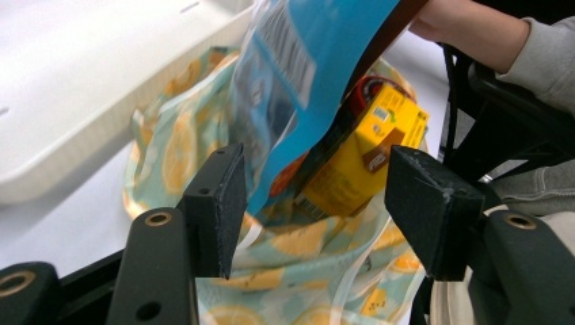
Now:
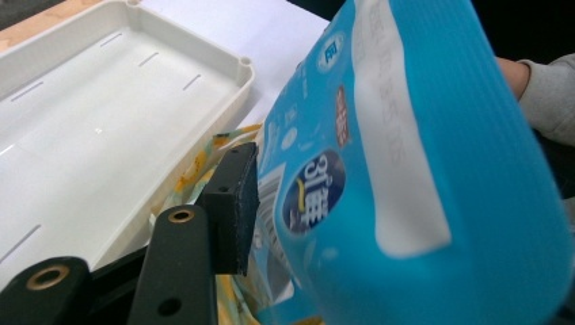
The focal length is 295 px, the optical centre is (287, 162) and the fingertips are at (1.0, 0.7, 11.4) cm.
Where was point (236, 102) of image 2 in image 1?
[235, 24]
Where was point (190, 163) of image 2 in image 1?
[183, 68]
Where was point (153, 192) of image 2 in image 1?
[138, 86]
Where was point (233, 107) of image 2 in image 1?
[232, 30]
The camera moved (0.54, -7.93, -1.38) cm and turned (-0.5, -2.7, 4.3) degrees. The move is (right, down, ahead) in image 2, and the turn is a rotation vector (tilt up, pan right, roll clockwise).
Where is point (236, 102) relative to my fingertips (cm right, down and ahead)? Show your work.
Match in image 1: (235, 24)
Lens distortion: small
Corrected for the turn = (235, 24) rotated by (0.5, 2.7, -4.3) degrees = (239, 26)
Parallax in y = 26 - 102 = -76 px
Pixels from centre = 26 - 162 = -136 px
Depth = (focal length · move down - pixels from centre · move ahead) / parallax = (295 · (-7.93) - (-136) · (-1.38)) / (-76) = (-2339.35 - 187.68) / (-76) = -2527.03 / (-76) = 33.3 cm
Right of the camera = (x - centre x) · depth / focal length = (236 - 287) · 33.3 / 295 = -5.8 cm
Down from the camera = (y - centre y) · depth / focal length = (102 - 162) · 33.3 / 295 = -6.8 cm
From the fingertips = (right, down, depth) - fingertips = (-5.8, -6.8, 33.3) - (1.0, 0.7, 11.4) = (-6.8, -7.5, 21.9) cm
Between the fingers? no
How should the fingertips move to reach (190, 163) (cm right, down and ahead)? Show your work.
Match in image 1: (183, 68)
Lens distortion: small
Corrected for the turn = (183, 68) rotated by (0.5, 2.7, -4.3) degrees = (191, 74)
Parallax in y = 74 - 163 = -89 px
Pixels from centre = 74 - 162 = -88 px
Depth = (focal length · move down - pixels from centre · move ahead) / parallax = (295 · (-7.93) - (-88) · (-1.38)) / (-89) = (-2339.35 - 121.44) / (-89) = -2460.79 / (-89) = 27.6 cm
Right of the camera = (x - centre x) · depth / focal length = (190 - 287) · 27.6 / 295 = -9.1 cm
Down from the camera = (y - centre y) · depth / focal length = (163 - 162) · 27.6 / 295 = 0.1 cm
From the fingertips = (right, down, depth) - fingertips = (-9.1, 0.1, 27.6) - (1.0, 0.7, 11.4) = (-10.1, -0.6, 16.2) cm
Between the fingers? no
